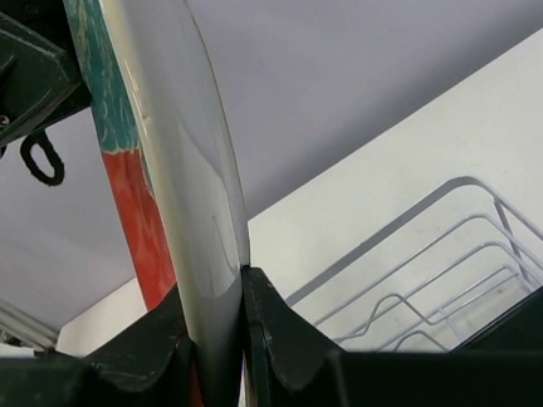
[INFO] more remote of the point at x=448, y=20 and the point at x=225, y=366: the point at x=448, y=20
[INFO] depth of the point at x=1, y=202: 72 centimetres
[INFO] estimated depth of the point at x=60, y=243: 78 centimetres
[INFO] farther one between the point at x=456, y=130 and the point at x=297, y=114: the point at x=297, y=114
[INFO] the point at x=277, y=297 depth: 11 centimetres
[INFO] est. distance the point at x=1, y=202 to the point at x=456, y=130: 64 centimetres
